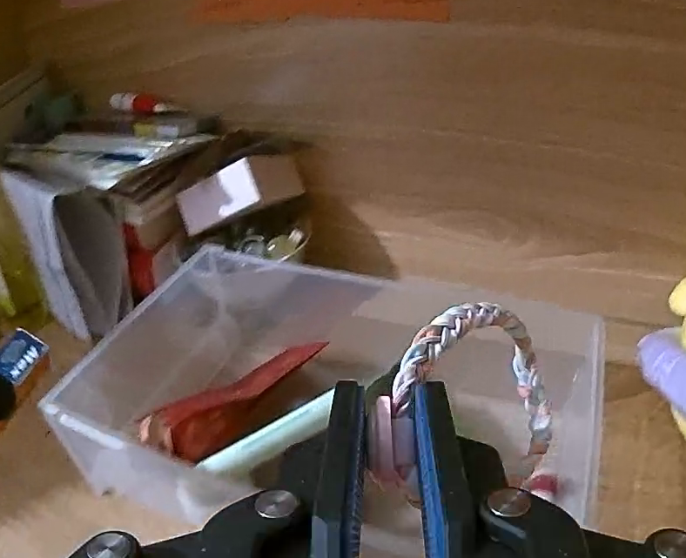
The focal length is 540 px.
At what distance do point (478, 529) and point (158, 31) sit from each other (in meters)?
0.467

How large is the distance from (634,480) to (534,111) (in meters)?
0.243

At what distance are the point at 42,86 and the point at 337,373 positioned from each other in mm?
432

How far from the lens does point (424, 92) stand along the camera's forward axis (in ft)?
1.174

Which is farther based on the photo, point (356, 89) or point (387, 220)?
point (387, 220)

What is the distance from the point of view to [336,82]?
0.380 meters

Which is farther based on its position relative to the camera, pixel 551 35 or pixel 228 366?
pixel 228 366

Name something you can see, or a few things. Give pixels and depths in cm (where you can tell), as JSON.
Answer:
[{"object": "clear plastic bin", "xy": [590, 386]}, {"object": "red packet", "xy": [225, 410], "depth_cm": 28.5}, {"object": "pale green tube", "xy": [262, 444], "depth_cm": 26.2}, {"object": "braided bracelet", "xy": [514, 350]}]

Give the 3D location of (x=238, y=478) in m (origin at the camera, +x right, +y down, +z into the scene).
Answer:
(-0.053, 0.099, 0.254)

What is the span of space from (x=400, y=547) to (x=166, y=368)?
8.04 inches

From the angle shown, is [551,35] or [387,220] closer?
[551,35]

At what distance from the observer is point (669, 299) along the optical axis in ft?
1.114

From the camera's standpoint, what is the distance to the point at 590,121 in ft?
1.040

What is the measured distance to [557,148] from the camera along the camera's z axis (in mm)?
337

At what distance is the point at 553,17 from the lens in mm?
292

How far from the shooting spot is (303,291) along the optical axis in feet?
1.126

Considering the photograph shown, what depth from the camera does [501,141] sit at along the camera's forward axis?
1.157 ft

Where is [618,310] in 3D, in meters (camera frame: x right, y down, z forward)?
(0.211, 0.025, 0.375)
